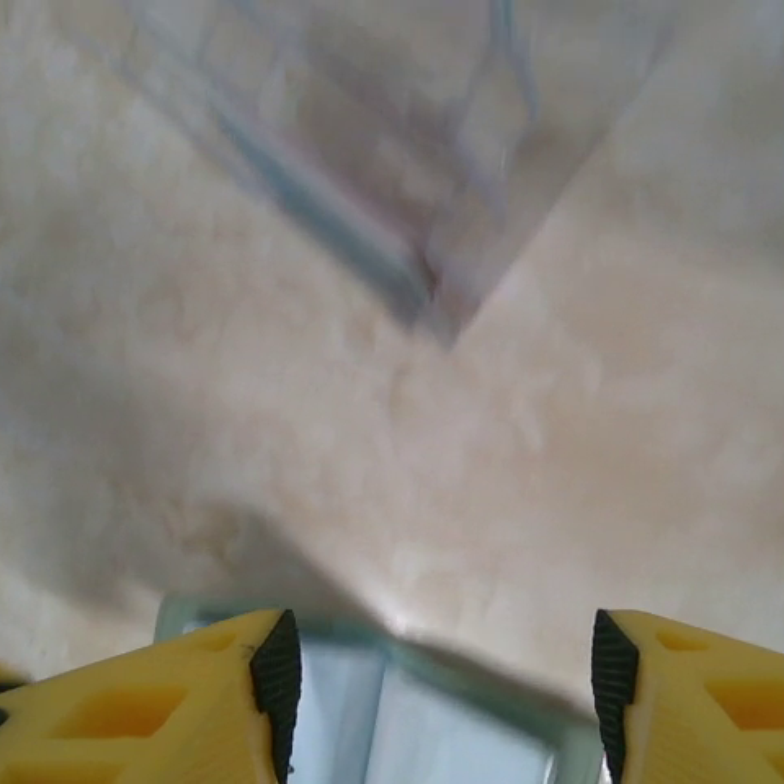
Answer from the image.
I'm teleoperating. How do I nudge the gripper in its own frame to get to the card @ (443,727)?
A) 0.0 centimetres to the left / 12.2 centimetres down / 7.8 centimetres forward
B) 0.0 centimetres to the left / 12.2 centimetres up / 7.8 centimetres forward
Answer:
A) 0.0 centimetres to the left / 12.2 centimetres down / 7.8 centimetres forward
